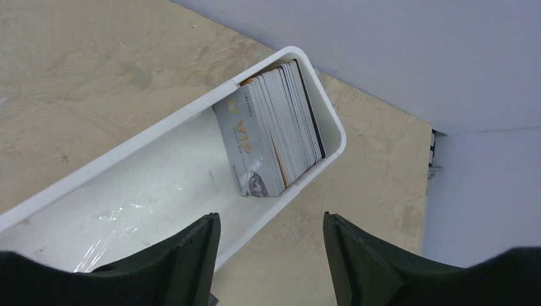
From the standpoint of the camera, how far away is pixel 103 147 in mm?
203

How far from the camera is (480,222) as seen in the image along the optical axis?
40.1 cm

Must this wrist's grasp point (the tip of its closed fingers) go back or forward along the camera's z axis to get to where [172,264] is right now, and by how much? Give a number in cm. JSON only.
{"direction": "back", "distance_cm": 6.8}

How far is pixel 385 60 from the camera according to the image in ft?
0.912

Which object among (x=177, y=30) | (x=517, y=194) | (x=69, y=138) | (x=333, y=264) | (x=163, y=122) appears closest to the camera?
(x=333, y=264)

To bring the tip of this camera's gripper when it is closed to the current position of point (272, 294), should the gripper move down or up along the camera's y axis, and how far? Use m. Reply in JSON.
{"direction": "down", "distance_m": 0.101}

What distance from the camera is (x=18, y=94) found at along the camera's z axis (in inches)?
6.99

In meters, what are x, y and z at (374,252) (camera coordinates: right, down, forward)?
(0.030, 0.029, 0.084)

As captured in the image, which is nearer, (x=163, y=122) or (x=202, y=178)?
(x=163, y=122)

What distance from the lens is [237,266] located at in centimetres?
25.5

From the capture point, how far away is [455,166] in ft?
1.475

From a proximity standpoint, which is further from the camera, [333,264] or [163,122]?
[163,122]

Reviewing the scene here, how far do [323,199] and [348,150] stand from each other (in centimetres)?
6.9

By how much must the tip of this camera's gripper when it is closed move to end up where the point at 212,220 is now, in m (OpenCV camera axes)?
(-0.026, -0.007, -0.020)

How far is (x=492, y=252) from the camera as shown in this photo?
381 millimetres

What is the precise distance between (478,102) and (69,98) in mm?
413

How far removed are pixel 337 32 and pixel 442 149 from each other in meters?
0.338

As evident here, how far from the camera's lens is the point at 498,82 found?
27.5 cm

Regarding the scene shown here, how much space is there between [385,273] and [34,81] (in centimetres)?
23.4

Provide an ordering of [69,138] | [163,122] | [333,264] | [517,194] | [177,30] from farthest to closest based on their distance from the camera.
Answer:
1. [517,194]
2. [177,30]
3. [69,138]
4. [163,122]
5. [333,264]

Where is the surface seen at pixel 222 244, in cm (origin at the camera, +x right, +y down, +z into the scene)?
(-3.7, 6.2, 19.5)

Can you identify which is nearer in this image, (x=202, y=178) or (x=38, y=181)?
(x=38, y=181)

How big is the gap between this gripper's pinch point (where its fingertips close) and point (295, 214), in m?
0.148

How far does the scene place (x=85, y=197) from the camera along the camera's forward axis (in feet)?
0.621

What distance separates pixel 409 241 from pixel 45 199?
16.27 inches

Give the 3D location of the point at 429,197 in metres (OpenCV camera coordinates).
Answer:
(0.264, 0.071, 0.473)
